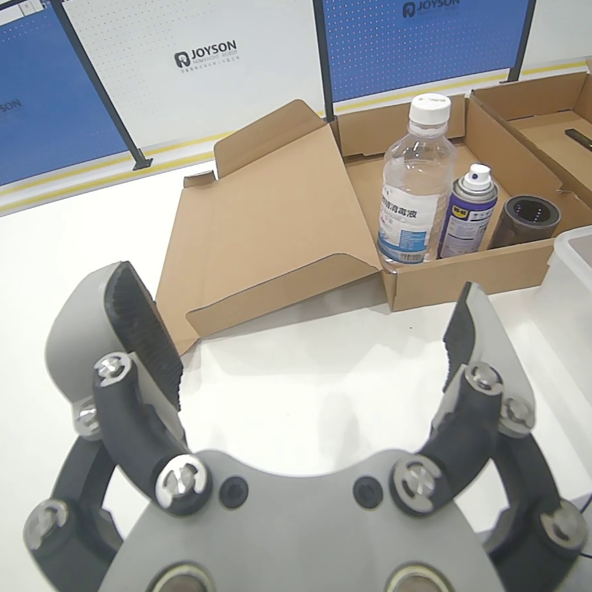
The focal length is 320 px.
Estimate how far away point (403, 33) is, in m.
2.08
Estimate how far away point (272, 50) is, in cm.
207.0
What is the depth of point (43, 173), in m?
2.41
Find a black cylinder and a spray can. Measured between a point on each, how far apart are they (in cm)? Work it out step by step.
Black cylinder: pixel (528, 219), depth ≈ 31.8 cm
Spray can: pixel (475, 192), depth ≈ 29.4 cm
Difference across the image ≈ 7.2 cm
Depth difference = 31.8 - 29.4 = 2.4 cm
Total distance = sqrt(difference across the image^2 + depth difference^2) = sqrt(7.2^2 + 2.4^2) = 7.6 cm
